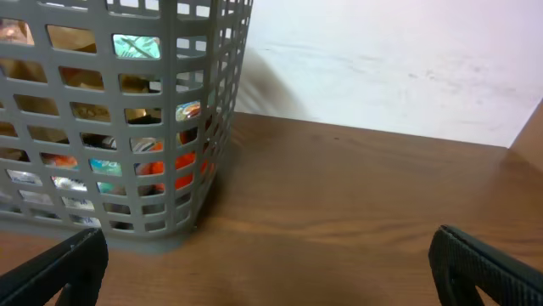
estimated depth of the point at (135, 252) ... 28.7cm
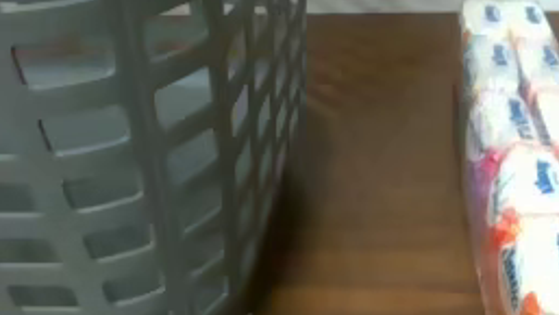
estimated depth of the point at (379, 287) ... 34.3cm
